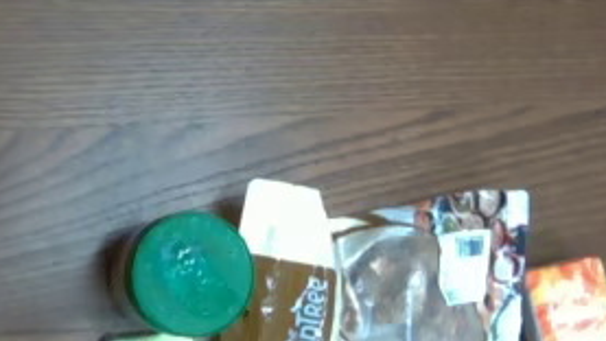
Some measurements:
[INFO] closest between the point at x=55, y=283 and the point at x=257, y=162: the point at x=55, y=283
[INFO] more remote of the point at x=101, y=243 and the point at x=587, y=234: the point at x=587, y=234
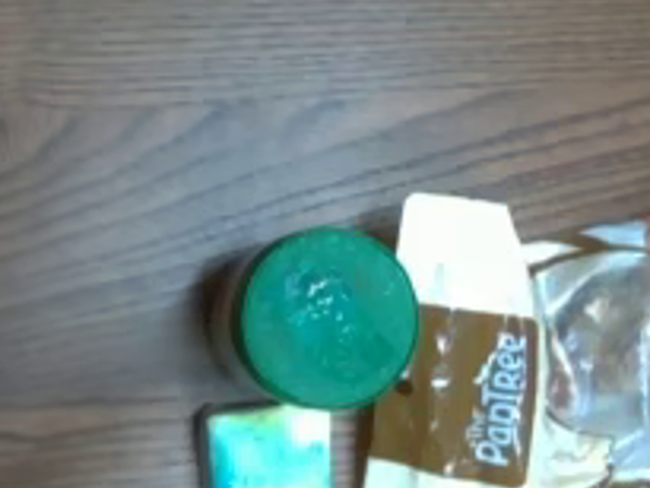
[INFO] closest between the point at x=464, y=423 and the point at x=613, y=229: the point at x=464, y=423
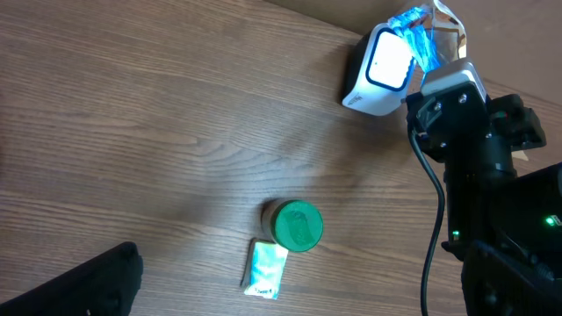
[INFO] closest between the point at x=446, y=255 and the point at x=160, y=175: the point at x=160, y=175
